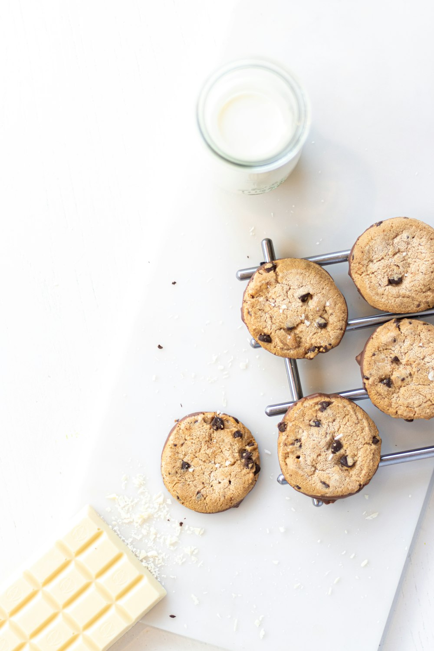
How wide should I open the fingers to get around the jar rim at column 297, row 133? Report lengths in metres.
0.063
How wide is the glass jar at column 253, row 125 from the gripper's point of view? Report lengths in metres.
0.060
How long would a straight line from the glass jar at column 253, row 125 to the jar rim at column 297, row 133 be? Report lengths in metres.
0.024
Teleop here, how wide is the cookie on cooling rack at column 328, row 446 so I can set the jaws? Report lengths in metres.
0.059
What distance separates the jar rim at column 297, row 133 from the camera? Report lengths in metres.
0.420
